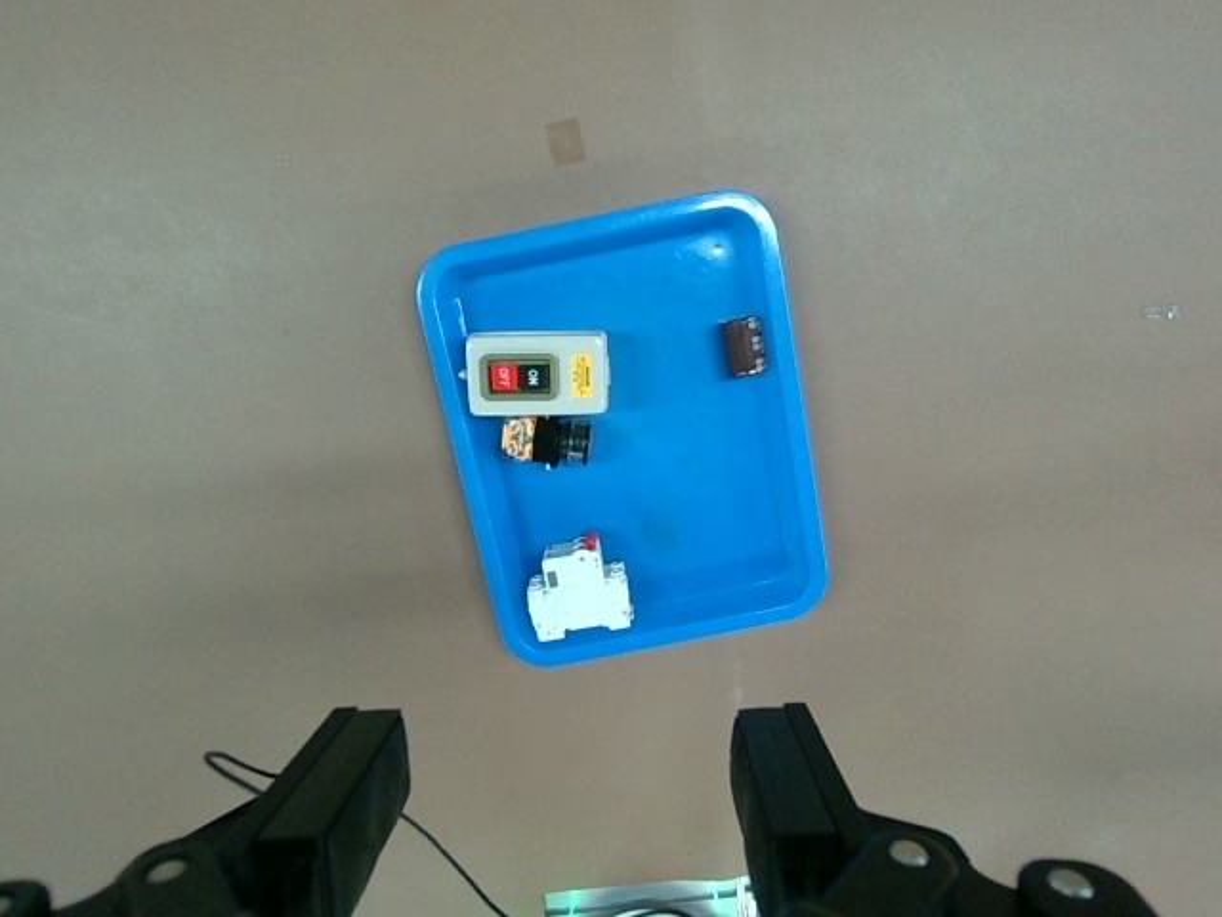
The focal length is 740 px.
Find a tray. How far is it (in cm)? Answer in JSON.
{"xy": [694, 488], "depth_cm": 60.2}
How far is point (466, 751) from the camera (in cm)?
64.9
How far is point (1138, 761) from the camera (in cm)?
66.4
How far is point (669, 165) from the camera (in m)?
0.549
